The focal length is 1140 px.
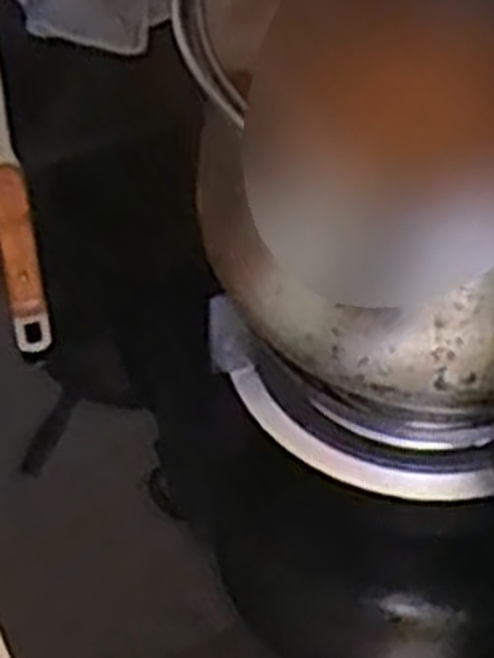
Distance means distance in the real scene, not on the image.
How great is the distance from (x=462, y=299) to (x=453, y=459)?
16.1 cm

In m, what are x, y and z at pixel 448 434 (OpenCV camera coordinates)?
(0.109, 0.057, 0.614)

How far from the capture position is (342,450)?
606mm

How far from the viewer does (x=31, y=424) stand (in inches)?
79.05

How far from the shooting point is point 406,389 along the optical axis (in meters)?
0.505

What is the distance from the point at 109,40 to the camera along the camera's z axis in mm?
835

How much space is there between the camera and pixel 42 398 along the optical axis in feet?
6.502

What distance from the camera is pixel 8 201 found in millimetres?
694

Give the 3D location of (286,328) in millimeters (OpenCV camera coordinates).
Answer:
(18, 0, 522)

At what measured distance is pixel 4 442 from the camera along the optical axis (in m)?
2.012

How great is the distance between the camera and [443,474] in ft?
1.955

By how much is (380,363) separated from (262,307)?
0.067 meters

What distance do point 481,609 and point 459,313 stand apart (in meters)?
0.353

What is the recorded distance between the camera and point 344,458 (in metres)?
0.608

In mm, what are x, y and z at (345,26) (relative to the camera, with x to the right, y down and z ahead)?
(56, -167, 663)
